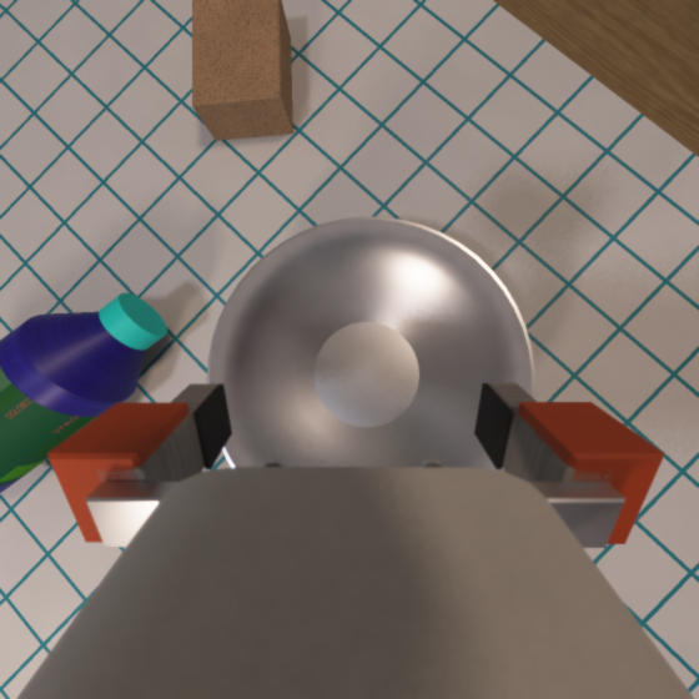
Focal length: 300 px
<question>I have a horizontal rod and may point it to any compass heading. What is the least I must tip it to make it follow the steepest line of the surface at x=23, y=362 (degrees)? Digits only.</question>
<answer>3</answer>
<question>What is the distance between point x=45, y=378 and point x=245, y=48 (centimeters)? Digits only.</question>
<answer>21.1</answer>
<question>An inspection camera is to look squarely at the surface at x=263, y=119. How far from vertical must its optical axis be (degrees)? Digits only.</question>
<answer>90</answer>
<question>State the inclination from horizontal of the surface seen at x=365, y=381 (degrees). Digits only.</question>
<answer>0</answer>
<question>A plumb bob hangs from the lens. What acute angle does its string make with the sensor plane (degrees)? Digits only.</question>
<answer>84</answer>
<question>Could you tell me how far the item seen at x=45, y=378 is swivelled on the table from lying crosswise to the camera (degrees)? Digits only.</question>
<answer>36</answer>
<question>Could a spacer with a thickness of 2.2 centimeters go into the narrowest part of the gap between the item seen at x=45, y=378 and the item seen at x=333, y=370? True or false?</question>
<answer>True.</answer>
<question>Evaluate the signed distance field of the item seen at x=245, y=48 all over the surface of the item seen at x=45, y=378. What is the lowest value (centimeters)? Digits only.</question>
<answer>11.7</answer>
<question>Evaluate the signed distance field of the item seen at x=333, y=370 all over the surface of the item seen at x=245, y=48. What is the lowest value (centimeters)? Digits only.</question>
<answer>8.9</answer>
